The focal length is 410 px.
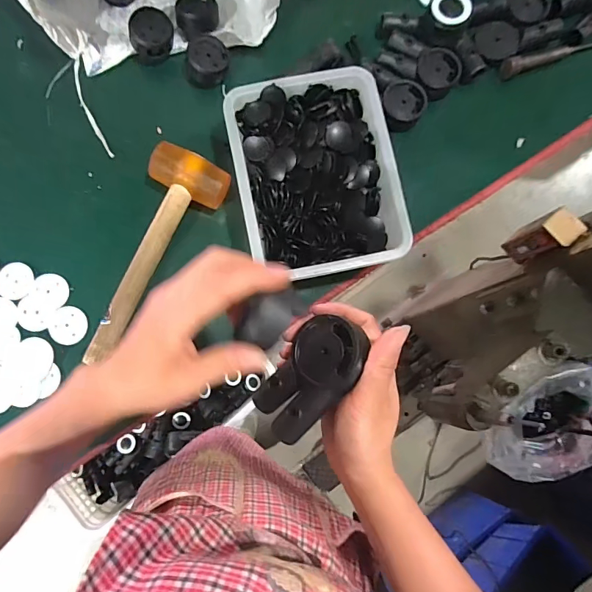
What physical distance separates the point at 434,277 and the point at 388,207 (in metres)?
0.918

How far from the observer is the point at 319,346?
31.1 cm

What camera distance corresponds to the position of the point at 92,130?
0.527 meters

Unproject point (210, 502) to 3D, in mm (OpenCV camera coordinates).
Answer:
(-94, 224, 414)

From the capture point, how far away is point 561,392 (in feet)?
2.004

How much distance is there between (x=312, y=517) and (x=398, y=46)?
58.7 cm

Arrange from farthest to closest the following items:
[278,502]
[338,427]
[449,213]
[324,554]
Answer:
[449,213]
[278,502]
[324,554]
[338,427]

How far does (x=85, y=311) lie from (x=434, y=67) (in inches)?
21.19

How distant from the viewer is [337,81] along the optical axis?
1.699 feet

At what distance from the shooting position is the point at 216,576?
22.8 centimetres

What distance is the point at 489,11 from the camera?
599mm

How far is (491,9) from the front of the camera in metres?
0.598

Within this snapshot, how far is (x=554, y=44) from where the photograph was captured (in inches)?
24.35

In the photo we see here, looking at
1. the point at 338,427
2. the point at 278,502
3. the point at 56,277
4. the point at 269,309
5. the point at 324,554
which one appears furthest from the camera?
the point at 56,277

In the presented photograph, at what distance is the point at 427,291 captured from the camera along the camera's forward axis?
133.6 cm

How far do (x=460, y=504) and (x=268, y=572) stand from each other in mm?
1221

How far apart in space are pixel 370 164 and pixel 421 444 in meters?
1.082

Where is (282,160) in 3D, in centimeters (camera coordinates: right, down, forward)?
(-2.0, -15.6, 50.0)

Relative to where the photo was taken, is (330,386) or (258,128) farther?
(258,128)

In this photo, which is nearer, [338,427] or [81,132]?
[338,427]

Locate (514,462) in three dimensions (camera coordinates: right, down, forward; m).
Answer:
(0.289, 0.227, 0.569)

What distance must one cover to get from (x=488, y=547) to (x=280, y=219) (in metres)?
1.007
